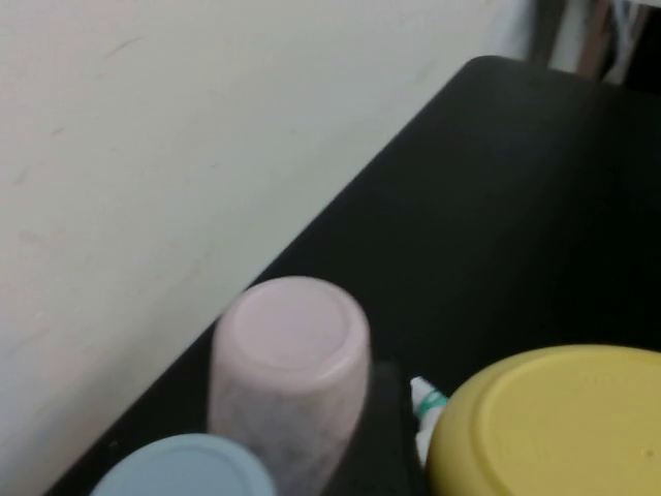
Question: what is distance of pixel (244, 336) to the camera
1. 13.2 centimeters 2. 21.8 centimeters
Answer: 2

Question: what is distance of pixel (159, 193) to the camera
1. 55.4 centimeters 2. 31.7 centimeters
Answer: 2

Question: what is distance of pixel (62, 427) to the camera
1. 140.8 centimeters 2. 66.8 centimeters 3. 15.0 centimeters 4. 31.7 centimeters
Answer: 4

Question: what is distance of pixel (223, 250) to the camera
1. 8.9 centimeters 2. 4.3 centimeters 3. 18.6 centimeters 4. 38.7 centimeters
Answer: 4

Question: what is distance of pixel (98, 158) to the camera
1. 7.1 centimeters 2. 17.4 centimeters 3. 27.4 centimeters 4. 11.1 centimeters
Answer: 3

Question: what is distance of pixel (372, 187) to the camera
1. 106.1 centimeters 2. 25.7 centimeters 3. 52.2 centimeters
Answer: 3

